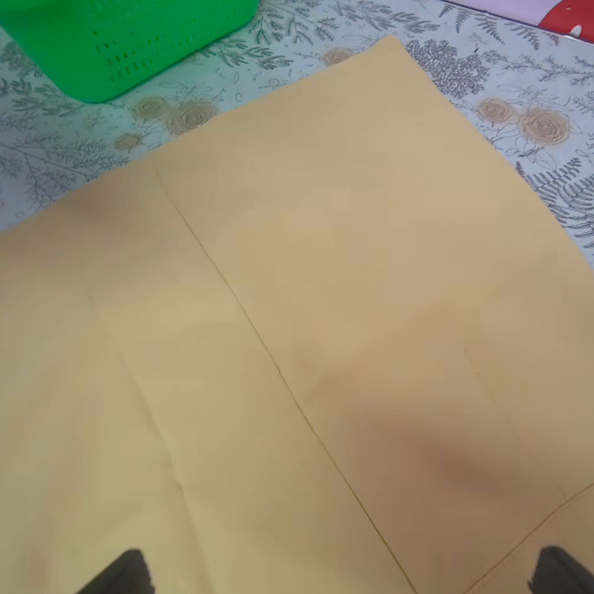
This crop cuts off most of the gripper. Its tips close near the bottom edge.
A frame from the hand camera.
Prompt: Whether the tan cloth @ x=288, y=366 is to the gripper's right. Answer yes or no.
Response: no

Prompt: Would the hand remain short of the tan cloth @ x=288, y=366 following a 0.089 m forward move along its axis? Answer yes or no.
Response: yes

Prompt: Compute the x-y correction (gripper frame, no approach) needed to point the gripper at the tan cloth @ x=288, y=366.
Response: left: 0.036 m, down: 0.033 m

